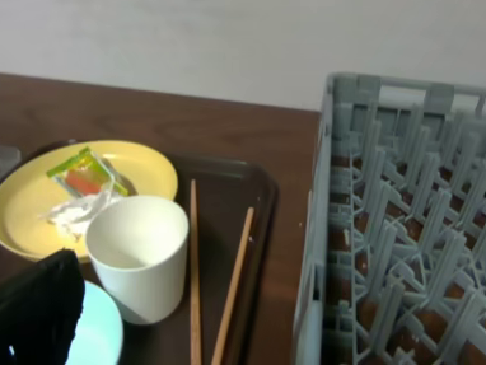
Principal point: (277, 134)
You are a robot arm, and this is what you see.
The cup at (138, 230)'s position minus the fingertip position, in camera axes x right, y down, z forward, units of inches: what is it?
(-4.7, 1.9, 10.1)

